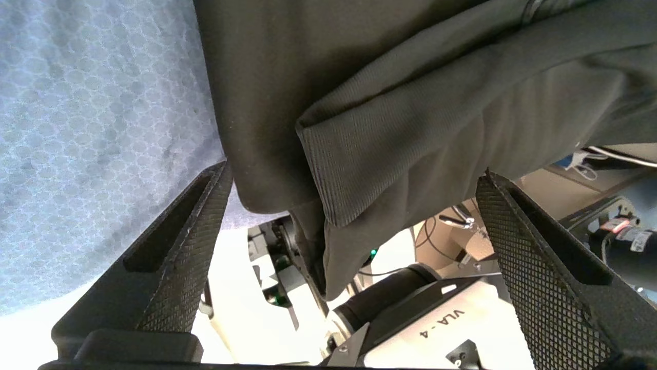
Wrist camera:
the surface at x=43, y=208 distance from lens: 177 mm
the surface at x=456, y=68 z-depth: 236 mm
camera depth of the surface at x=560, y=284: 78 mm
the surface at x=167, y=228 or the surface at x=482, y=297 in front: The surface at x=167, y=228
